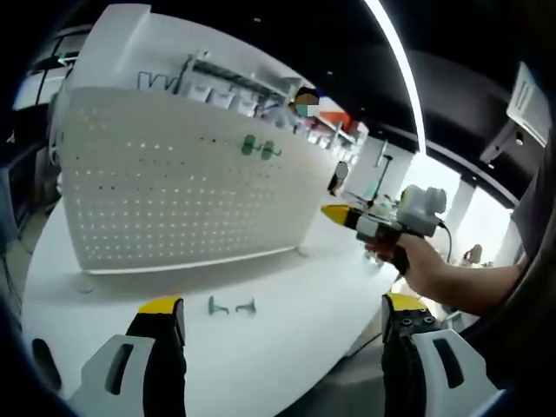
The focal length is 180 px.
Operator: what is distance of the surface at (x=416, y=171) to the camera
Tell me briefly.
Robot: The camera depth at the surface at (x=416, y=171) is 4.18 meters.
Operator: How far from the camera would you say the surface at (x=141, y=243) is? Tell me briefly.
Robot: The camera depth at the surface at (x=141, y=243) is 0.30 meters.
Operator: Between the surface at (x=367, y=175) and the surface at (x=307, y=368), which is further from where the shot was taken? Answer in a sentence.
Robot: Comparing the surface at (x=367, y=175) and the surface at (x=307, y=368), the more distant object is the surface at (x=367, y=175).
